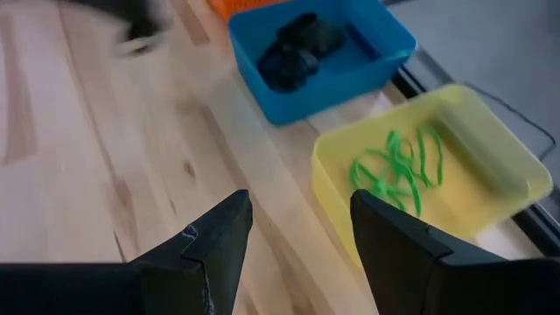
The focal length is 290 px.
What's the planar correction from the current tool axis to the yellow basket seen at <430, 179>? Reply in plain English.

The gripper should go 0.153 meters right and 0.076 meters down.

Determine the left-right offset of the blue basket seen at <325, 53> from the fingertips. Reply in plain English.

Roughly 0.051 meters right.

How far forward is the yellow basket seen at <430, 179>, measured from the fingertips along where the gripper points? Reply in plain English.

0.181 meters forward.

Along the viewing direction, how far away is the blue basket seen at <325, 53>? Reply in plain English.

Roughly 0.374 meters.

